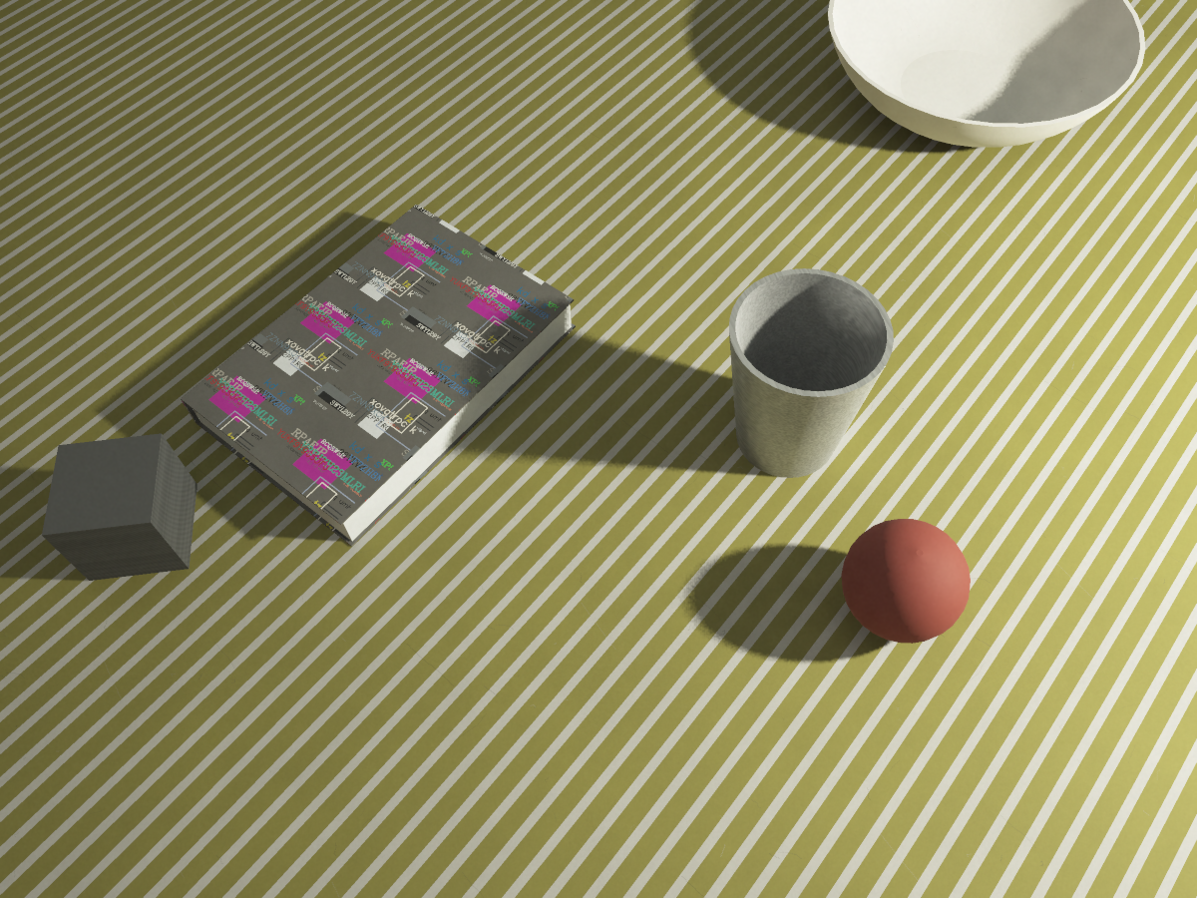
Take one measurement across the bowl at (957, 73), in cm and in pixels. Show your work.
Real span ~ 17.3 cm
Opposite edges: (847, 73), (1136, 73)
Span in pixels = 1136 - 847 = 289 px
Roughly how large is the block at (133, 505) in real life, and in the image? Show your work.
Real span ~ 7.0 cm
Opposite edges: (45, 516), (194, 499)
Span in pixels = sqrt((194 - 45)**2 + (516 - 499)**2) = 150 px
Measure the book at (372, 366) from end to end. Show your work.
Real span ~ 18.0 cm
Opposite edges: (263, 475), (492, 250)
Span in pixels = sqrt((492 - 263)**2 + (475 - 250)**2) = 321 px
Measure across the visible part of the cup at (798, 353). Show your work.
Real span ~ 10.1 cm
Opposite edges: (741, 450), (844, 277)
Span in pixels = sqrt((844 - 741)**2 + (450 - 277)**2) = 201 px
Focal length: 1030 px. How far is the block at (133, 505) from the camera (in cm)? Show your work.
Depth = focal length * real span / span in pixels = 1030 * 7.0 / 150 = 48.1 cm
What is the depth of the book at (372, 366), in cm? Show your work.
Depth = focal length * real span / span in pixels = 1030 * 18.0 / 321 = 57.8 cm
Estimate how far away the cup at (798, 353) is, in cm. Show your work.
Depth = focal length * real span / span in pixels = 1030 * 10.1 / 201 = 51.8 cm
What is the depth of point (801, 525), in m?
0.524
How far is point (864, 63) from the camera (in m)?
0.689
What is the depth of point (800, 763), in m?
0.460
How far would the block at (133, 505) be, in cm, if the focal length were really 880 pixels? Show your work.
Depth = focal length * real span / span in pixels = 880 * 7.0 / 150 = 41.1 cm
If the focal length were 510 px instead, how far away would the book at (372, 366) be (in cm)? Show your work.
Depth = focal length * real span / span in pixels = 510 * 18.0 / 321 = 28.6 cm
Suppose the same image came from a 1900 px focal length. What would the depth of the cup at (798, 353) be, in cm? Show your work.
Depth = focal length * real span / span in pixels = 1900 * 10.1 / 201 = 95.5 cm
